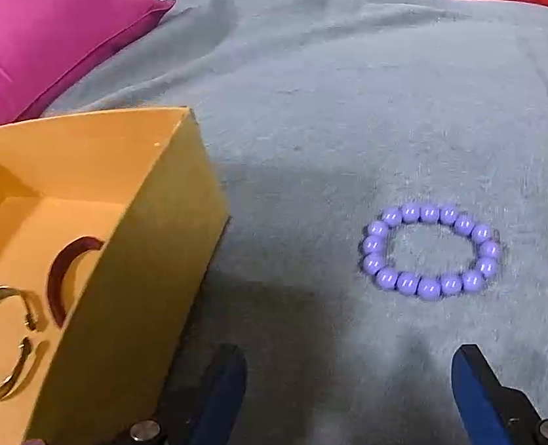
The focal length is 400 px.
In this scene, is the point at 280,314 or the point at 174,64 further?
the point at 174,64

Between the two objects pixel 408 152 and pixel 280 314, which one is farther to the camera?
pixel 408 152

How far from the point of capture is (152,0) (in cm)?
35.8

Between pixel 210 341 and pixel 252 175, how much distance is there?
0.100 meters

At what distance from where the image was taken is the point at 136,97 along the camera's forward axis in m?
0.313

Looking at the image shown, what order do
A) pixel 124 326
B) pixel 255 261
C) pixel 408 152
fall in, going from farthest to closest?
pixel 408 152
pixel 255 261
pixel 124 326

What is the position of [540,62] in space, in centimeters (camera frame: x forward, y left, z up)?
(28.6, -23.4, 15.3)

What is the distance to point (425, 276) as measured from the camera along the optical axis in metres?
0.153

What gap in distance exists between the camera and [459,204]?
181 mm

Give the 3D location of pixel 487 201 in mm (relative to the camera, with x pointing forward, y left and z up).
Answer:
(179, -105, 12)

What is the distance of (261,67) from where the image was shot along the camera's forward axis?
32.7cm

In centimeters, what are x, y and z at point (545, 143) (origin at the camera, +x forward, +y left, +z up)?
(20.3, -16.3, 5.2)

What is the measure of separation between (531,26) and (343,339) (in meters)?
0.439

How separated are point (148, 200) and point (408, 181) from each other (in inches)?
5.15

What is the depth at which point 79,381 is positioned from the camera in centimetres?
10.0

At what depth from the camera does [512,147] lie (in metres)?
0.204

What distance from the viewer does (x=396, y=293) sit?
0.158 meters

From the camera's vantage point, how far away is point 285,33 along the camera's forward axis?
1.216ft

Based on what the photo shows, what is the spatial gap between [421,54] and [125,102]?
0.252 meters

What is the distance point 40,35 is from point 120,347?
0.304 meters

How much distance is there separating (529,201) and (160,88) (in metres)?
0.291

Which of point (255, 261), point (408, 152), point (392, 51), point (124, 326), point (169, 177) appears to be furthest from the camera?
point (392, 51)
